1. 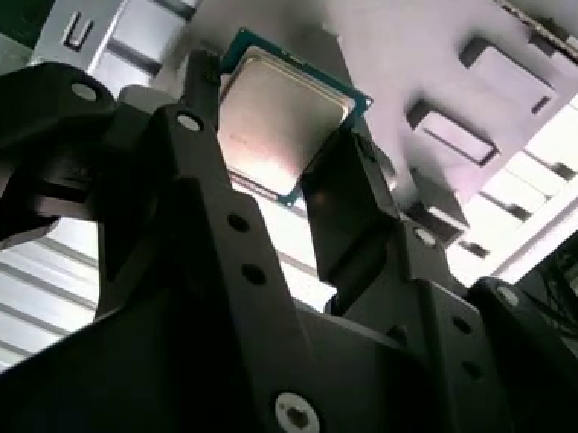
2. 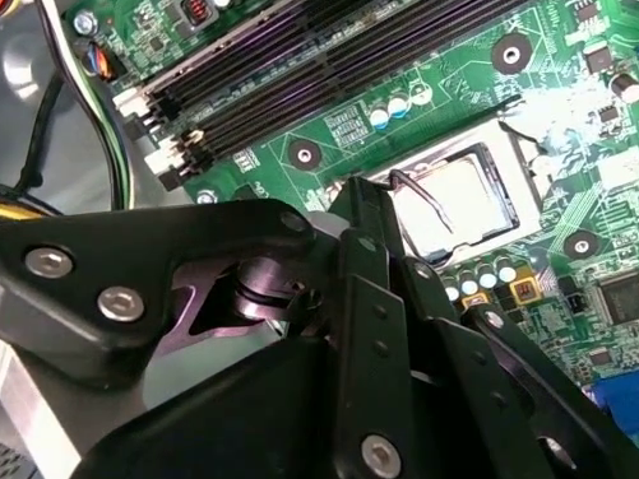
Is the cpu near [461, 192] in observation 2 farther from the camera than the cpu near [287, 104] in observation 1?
Yes
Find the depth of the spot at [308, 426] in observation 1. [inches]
2.6
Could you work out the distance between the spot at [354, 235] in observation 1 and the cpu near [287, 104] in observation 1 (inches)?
1.4
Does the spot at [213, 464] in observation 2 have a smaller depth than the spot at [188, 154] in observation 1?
Yes
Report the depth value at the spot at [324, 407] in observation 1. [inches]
2.7
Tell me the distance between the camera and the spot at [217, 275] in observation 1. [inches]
3.1
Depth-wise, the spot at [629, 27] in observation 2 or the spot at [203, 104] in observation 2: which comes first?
spot at [629, 27] in observation 2
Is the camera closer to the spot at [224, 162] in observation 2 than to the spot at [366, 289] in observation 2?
No
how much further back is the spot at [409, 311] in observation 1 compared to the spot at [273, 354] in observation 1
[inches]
1.2
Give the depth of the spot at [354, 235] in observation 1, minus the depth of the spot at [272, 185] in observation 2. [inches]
-2.3
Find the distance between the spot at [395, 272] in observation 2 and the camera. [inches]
4.9
